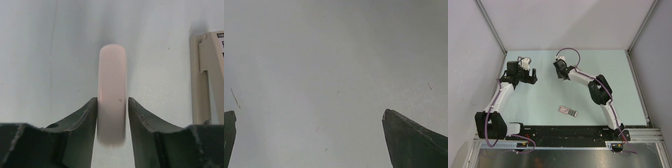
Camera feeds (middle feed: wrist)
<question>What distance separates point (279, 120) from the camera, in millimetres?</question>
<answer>~291 millimetres</answer>
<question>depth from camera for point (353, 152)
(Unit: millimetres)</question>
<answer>~307 millimetres</answer>
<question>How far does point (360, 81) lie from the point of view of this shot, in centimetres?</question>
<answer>~31 centimetres</answer>
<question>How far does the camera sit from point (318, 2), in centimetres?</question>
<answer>~30 centimetres</answer>
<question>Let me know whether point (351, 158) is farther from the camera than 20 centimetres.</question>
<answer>yes</answer>
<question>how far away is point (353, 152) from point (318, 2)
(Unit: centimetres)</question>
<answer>~18 centimetres</answer>
